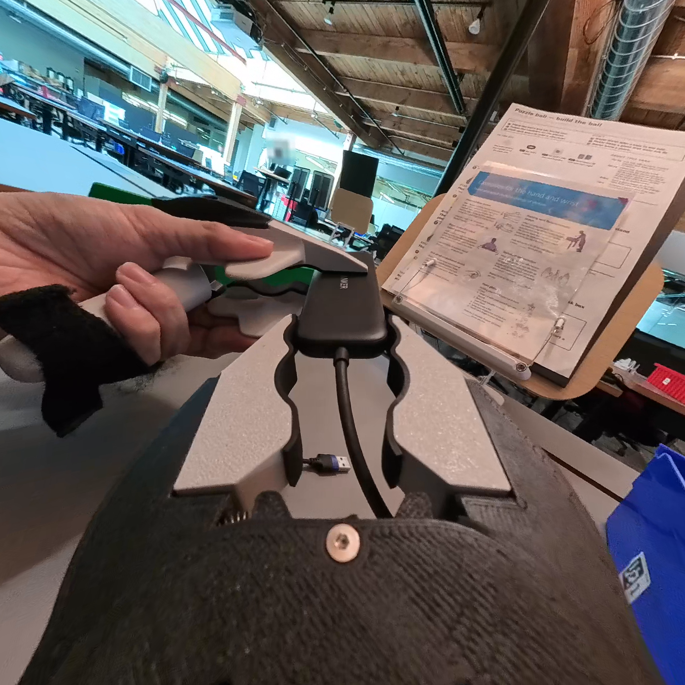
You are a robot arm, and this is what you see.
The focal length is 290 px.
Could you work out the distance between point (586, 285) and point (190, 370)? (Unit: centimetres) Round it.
Roughly 50 cm.
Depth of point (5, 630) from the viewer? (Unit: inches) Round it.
Depth: 4 in.
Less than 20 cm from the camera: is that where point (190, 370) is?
Nope
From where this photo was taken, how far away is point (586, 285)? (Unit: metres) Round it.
I'd estimate 0.38 m.
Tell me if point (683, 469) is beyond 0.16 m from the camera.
Yep
